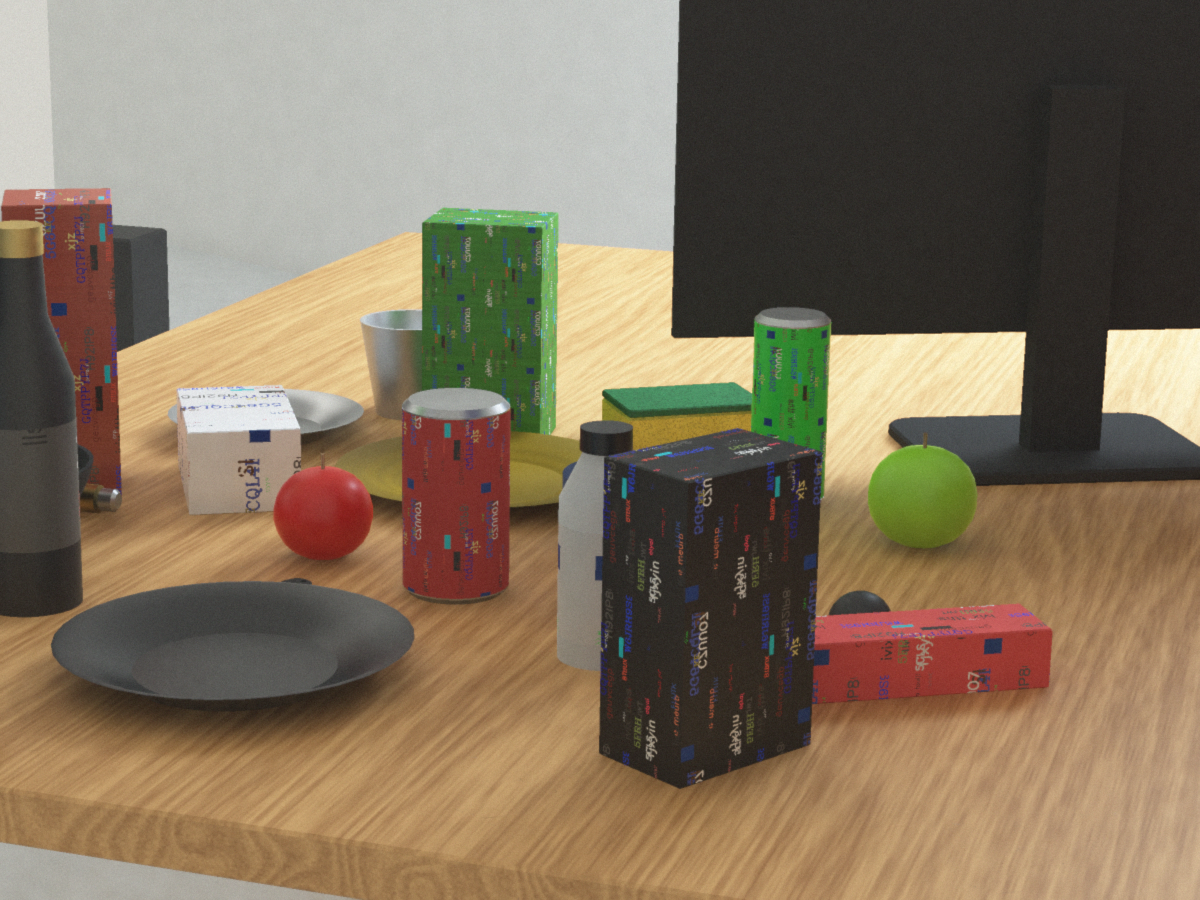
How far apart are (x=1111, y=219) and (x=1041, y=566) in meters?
0.331

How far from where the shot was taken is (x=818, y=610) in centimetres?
150.9

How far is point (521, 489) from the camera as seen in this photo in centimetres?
174.6

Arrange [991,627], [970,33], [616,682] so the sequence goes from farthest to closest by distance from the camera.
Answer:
[970,33] > [991,627] > [616,682]

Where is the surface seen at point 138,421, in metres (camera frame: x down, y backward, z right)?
(-0.022, -1.931, -0.360)

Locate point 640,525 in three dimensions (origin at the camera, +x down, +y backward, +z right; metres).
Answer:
(0.037, -1.224, 0.020)

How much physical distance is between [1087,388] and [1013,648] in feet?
1.676

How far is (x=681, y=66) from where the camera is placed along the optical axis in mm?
1757

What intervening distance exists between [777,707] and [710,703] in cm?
5.0

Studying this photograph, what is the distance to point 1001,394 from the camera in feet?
6.782

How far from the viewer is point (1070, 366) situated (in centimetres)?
183.4

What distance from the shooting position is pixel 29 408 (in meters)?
1.441

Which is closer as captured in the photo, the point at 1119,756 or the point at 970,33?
the point at 1119,756

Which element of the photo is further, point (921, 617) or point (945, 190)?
point (945, 190)

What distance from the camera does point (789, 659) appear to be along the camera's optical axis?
1269 millimetres

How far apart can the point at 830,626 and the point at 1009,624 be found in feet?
0.332

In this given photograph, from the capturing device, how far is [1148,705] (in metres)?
1.360
